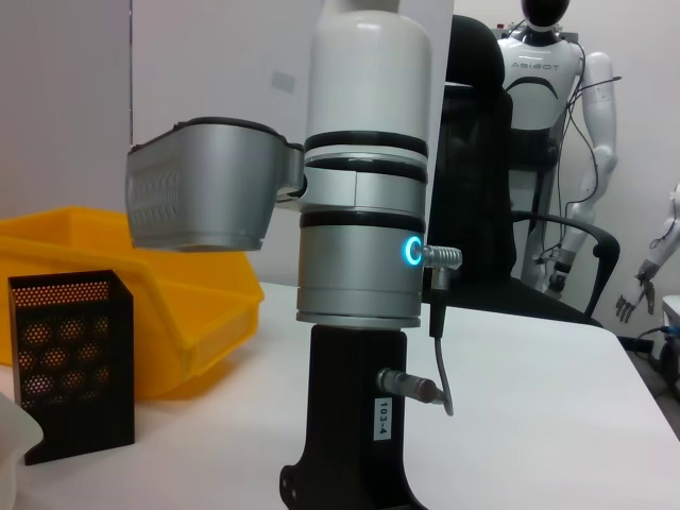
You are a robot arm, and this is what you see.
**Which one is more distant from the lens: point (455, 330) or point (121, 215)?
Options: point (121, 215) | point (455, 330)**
point (455, 330)

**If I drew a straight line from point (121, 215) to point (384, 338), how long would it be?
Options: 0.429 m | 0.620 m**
0.429 m

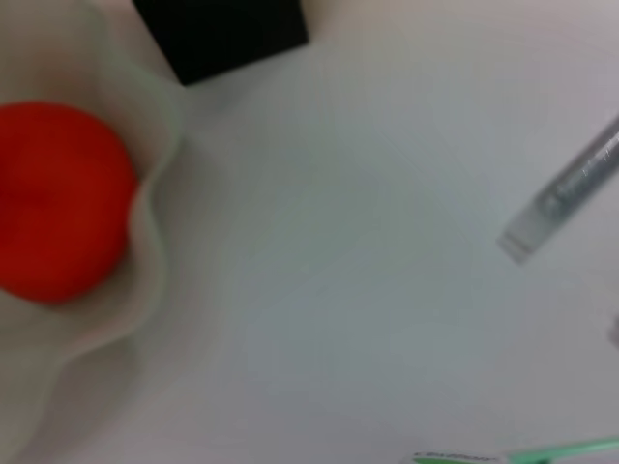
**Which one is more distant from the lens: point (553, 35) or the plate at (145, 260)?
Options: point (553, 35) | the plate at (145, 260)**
point (553, 35)

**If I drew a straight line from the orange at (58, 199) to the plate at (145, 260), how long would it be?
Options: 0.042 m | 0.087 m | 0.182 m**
0.042 m

